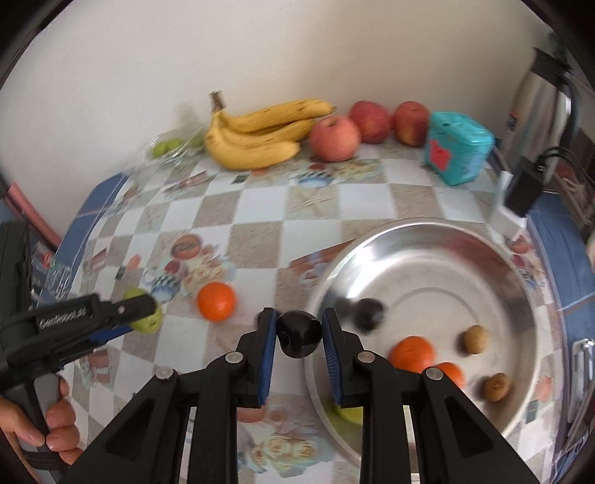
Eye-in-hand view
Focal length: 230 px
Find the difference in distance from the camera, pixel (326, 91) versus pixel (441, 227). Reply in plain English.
Just about 5.8 inches.
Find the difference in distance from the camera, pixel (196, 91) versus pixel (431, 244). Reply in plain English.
Just about 5.5 inches.
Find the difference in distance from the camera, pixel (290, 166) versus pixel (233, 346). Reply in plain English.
Just about 5.0 inches.
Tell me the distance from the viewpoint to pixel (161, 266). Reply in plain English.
I'd say 10.6 inches.
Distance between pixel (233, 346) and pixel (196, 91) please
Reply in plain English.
~18.5 inches
